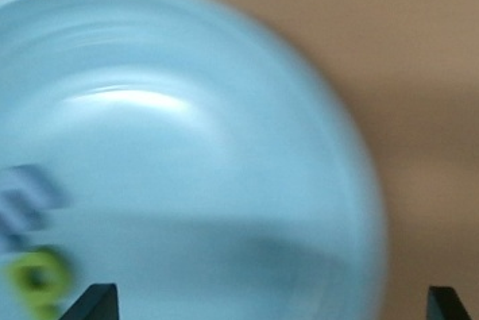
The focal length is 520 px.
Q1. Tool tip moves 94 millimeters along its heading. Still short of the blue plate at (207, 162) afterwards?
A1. nope

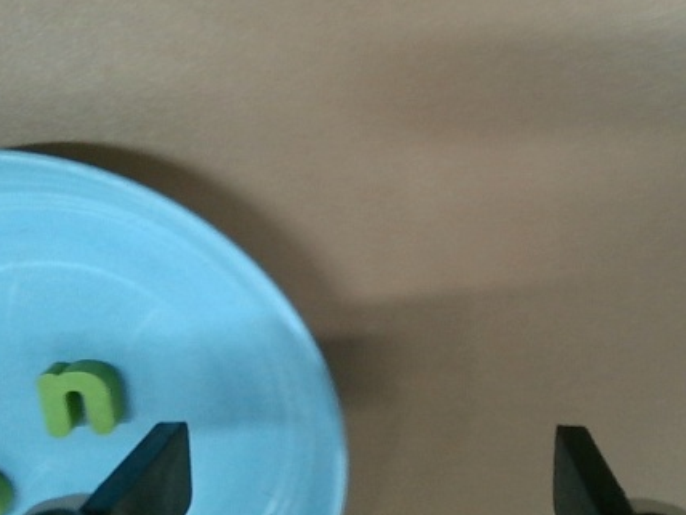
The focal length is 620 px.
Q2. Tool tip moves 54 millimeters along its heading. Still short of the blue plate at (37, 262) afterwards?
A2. nope

